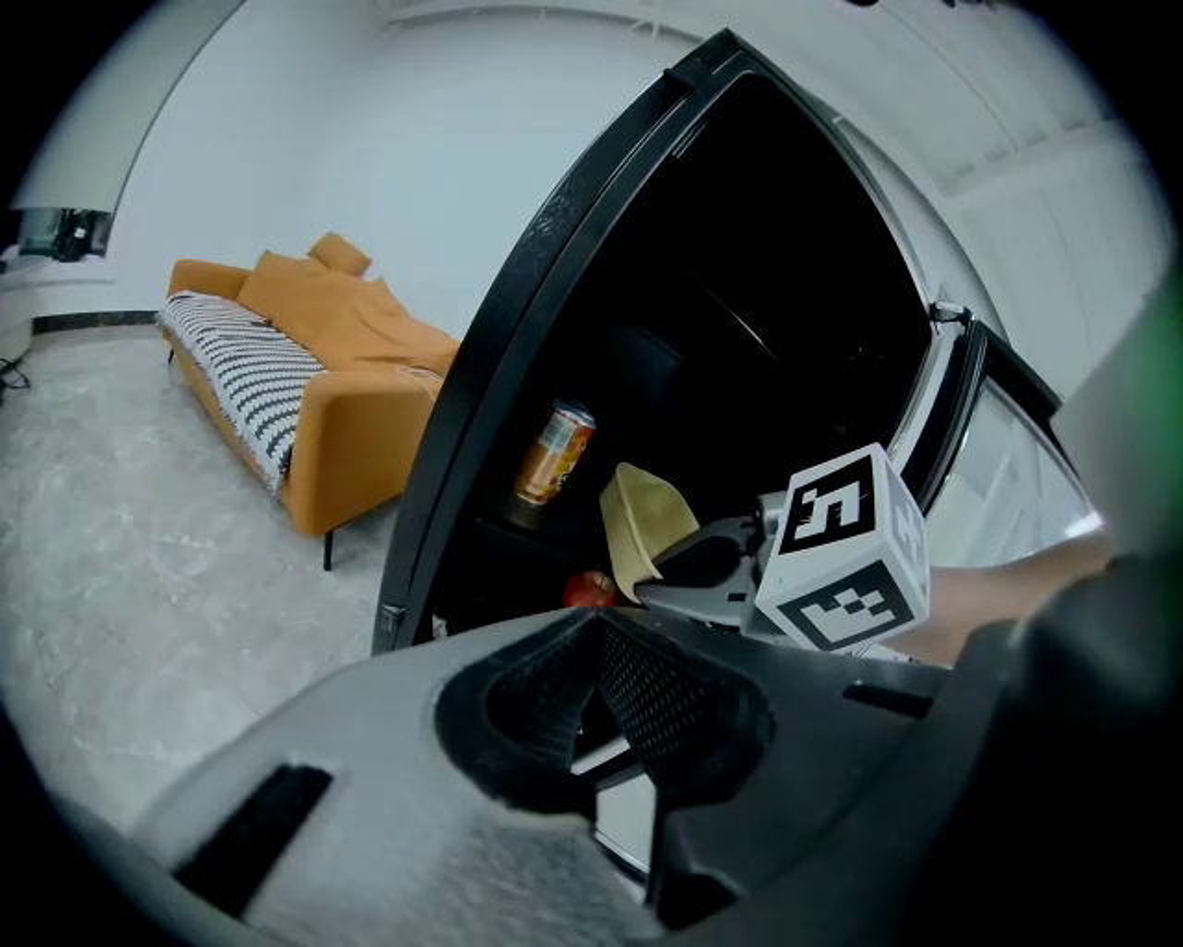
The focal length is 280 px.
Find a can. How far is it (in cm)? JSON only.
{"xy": [557, 454], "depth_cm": 28.8}
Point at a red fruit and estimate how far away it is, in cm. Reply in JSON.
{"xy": [588, 590], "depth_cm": 35.3}
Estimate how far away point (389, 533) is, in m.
0.815
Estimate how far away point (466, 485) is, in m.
0.140
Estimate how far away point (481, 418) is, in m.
0.129
